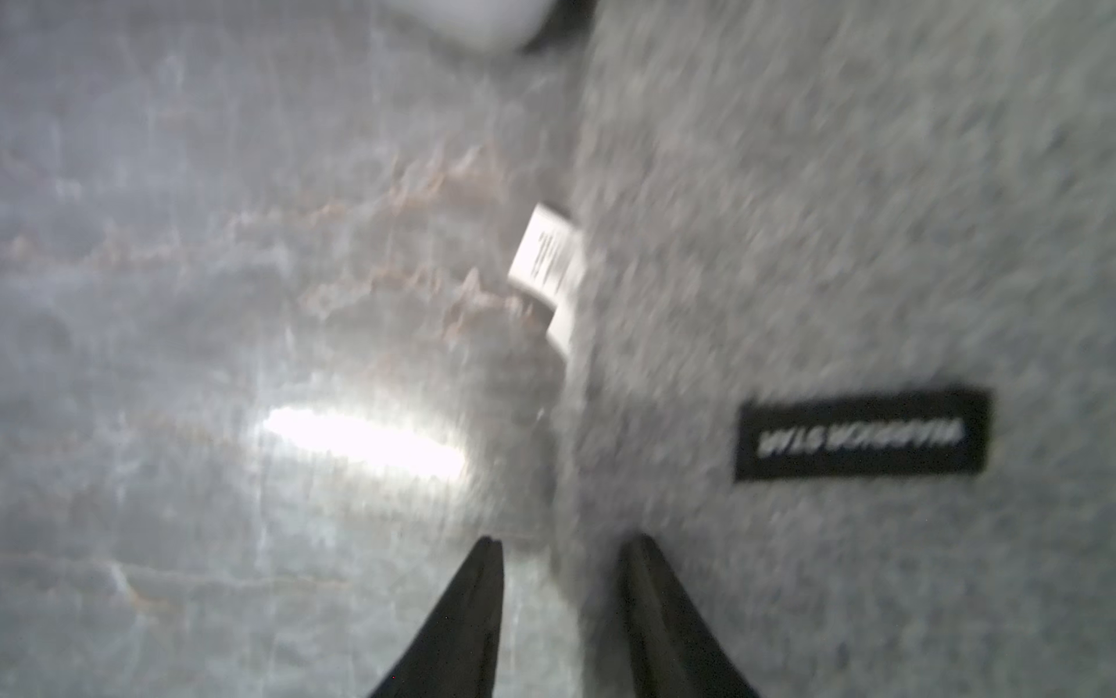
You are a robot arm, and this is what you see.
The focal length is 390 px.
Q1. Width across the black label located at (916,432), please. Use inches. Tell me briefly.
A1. About 0.7 inches across.

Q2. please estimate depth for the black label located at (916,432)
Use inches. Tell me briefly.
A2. 3.3 inches.

